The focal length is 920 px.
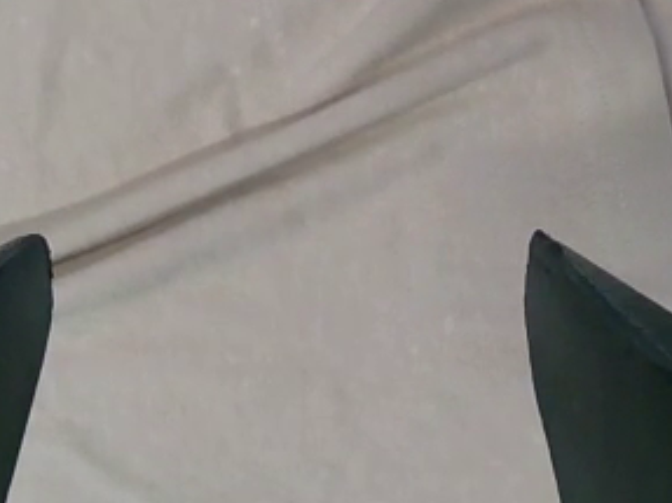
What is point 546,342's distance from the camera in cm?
13.6

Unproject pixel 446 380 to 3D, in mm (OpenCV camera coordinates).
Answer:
(31, 36, 267)

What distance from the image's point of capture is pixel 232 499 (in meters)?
0.302

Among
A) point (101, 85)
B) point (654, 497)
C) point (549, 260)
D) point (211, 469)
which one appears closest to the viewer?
point (654, 497)

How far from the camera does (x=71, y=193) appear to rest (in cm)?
29.3

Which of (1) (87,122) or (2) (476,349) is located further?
(1) (87,122)

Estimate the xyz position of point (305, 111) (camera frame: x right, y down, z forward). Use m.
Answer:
(-0.009, -0.040, 0.261)

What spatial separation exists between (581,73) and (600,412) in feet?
0.466

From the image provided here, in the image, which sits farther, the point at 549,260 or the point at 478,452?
the point at 478,452

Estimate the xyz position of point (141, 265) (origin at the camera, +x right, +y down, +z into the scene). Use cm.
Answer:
(-6.1, 0.4, 29.1)

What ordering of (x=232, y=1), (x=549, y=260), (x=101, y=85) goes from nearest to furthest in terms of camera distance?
(x=549, y=260)
(x=232, y=1)
(x=101, y=85)

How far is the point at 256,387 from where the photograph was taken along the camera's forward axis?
28.8 cm

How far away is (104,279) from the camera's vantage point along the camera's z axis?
29.7 cm

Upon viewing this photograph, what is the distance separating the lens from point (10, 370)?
13.1 centimetres

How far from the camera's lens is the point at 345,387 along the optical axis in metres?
0.278

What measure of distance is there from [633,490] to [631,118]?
0.494 feet

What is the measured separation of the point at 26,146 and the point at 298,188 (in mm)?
95

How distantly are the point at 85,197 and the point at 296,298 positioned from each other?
0.250 ft

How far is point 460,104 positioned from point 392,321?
66mm

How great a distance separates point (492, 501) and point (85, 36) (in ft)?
0.603

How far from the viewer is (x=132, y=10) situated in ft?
0.887

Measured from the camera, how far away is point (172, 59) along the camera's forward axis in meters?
0.270

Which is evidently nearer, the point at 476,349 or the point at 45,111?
the point at 476,349
